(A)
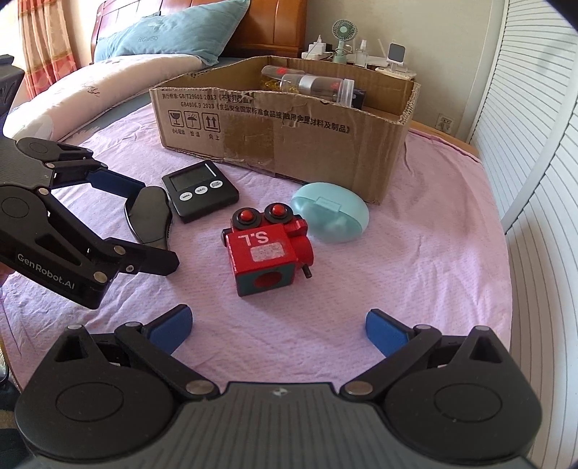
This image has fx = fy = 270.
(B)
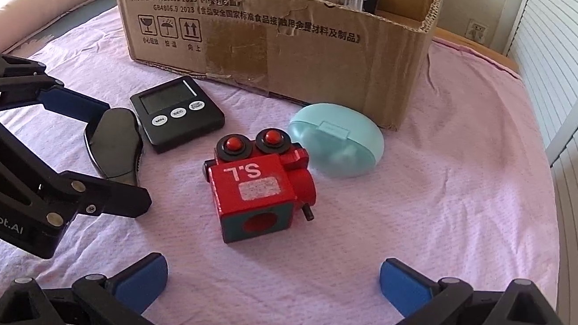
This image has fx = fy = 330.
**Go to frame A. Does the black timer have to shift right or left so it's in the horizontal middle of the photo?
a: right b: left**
a

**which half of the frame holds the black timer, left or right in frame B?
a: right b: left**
b

